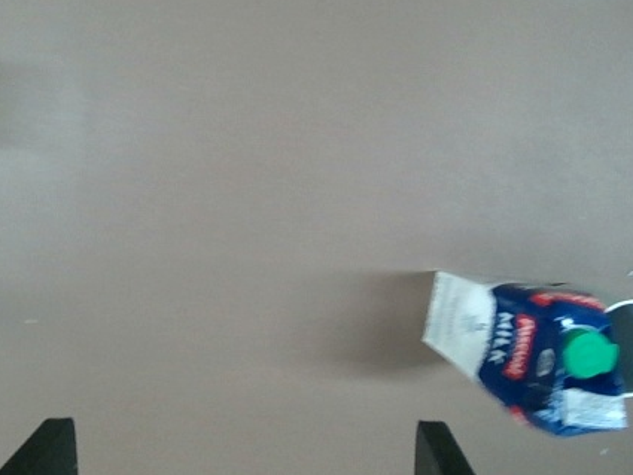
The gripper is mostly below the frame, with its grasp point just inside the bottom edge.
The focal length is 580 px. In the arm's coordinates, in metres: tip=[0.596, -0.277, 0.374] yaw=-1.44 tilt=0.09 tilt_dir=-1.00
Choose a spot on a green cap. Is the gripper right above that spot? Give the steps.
Green cap: at (590, 356)
Going straight down, the gripper lands at: (240, 283)
Offset right in the image ≈ 0.223 m
Offset up in the image ≈ -0.028 m
Image right, in the arm's axes = (cos(yaw), sin(yaw)) = (cos(-1.44), sin(-1.44)) = (0.130, -0.991)
Image up, in the arm's axes = (-sin(yaw), cos(yaw)) = (0.991, 0.130)
Move = offset right × image right + offset up × image up = 0.223 × (0.130, -0.991) + (-0.028) × (0.991, 0.130) = (0.001, -0.225) m
Goal = tip + move = (0.596, -0.277) + (0.001, -0.225) = (0.597, -0.502) m
Distance to move = √(0.001² + (-0.225)²) = 0.225 m
Lined up (within 0.02 m)? 0.225 ≥ 0.02, so no
